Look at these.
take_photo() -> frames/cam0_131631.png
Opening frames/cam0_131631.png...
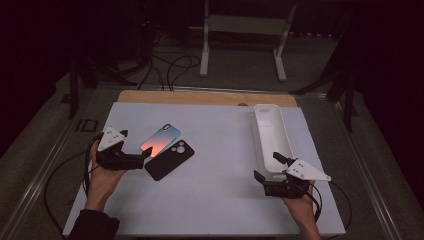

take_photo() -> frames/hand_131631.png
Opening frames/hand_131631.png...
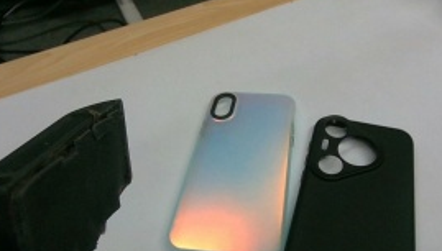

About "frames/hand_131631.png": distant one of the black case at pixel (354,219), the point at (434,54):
point at (434,54)
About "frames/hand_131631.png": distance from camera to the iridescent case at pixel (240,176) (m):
0.260
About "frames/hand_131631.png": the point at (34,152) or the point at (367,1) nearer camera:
point at (34,152)
